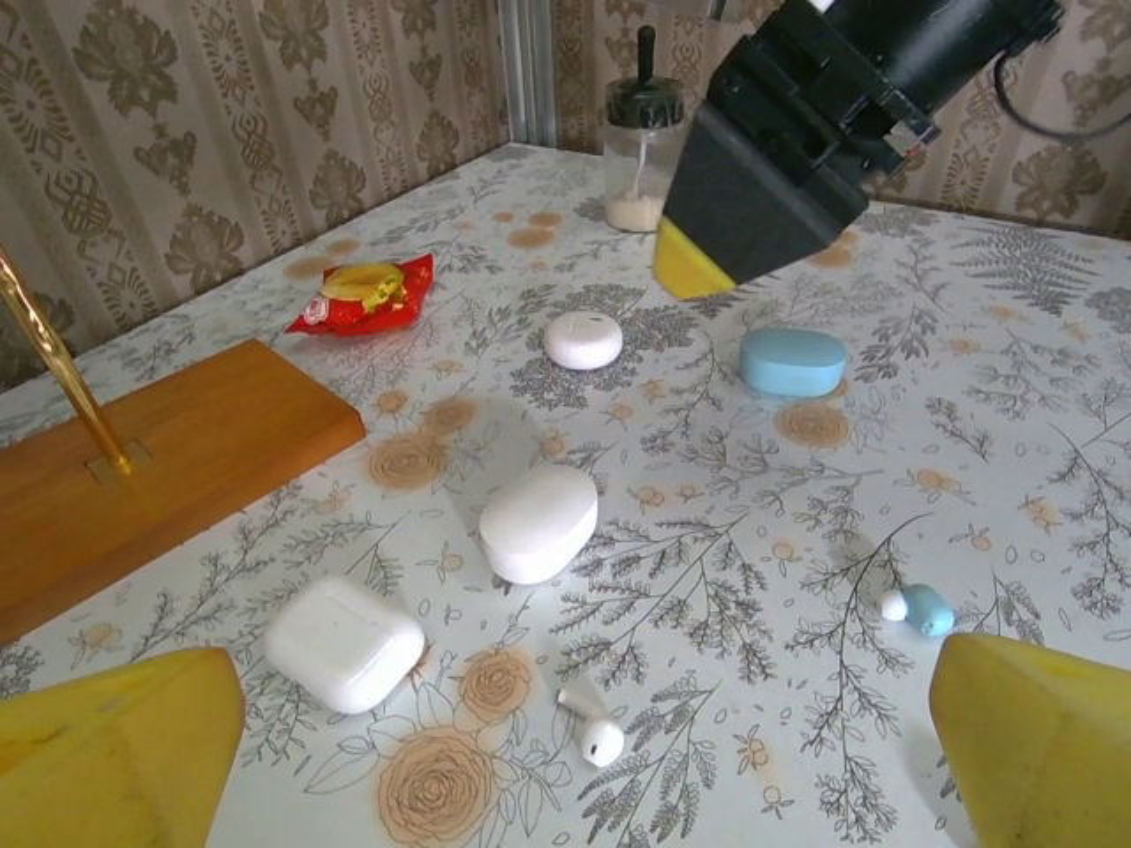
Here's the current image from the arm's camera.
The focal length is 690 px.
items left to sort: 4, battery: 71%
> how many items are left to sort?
4 items
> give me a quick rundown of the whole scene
A table with a floral-print cover has several small rounded cases and a couple of loose earbuds spread over it. There's a wooden board with a shiny metal rod on the left, a shiny packet and a glass jar further back, and patterned wallpaper behind. A black robot arm reaches in from the top right.
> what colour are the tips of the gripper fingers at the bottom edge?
They're yellow.
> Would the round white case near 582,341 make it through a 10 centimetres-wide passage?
yes
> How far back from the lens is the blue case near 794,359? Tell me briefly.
Depth: 38.3 centimetres.
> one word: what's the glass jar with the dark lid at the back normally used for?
Storage
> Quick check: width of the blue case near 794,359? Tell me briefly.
5.8 centimetres or so.
